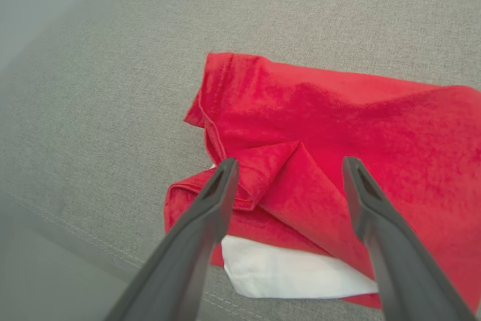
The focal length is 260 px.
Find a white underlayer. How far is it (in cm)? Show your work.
Location: (280, 273)
Edge pixels: (224, 263), (367, 294)
Size in the image = √((367 - 224)² + (294 - 263)²) = 146 px
Physical size ≈ 9.9 cm
Distance = focal length · physical size / size in the image = 260 · 9.9 / 146 = 17.6 cm
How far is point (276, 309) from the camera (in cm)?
18.8
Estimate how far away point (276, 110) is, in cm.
17.8
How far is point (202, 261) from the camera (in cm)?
7.1
